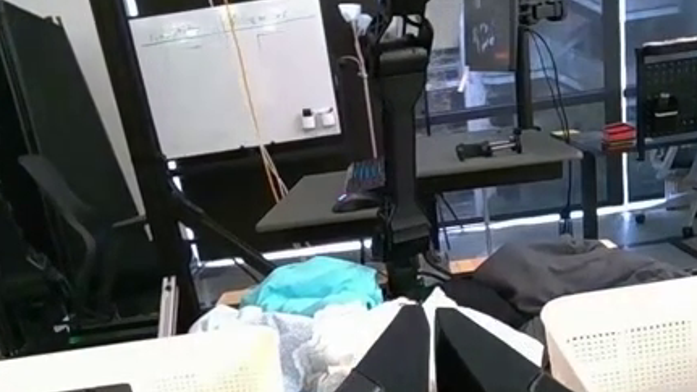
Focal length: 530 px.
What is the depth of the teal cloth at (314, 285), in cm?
80.7
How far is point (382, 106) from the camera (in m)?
0.72
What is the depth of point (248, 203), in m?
3.55
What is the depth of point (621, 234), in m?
3.34
